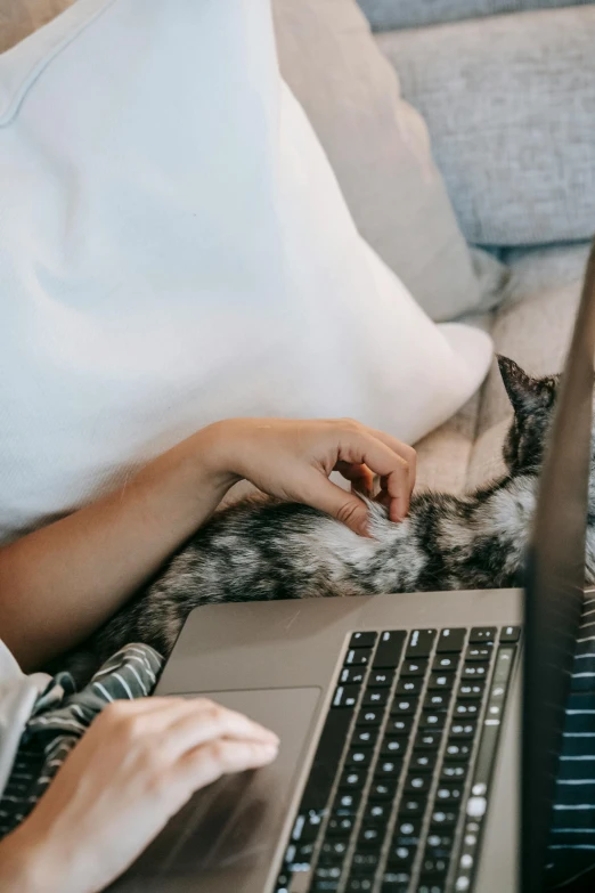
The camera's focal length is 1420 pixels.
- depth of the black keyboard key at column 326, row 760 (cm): 97.6
